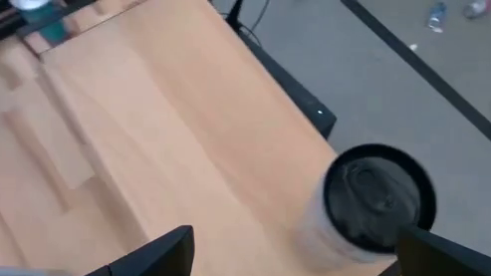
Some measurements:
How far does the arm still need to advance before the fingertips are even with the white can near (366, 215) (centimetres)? 4.0 cm from the fingertips.
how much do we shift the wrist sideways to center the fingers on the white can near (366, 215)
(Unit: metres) Roughly 0.035 m right for the white can near (366, 215).
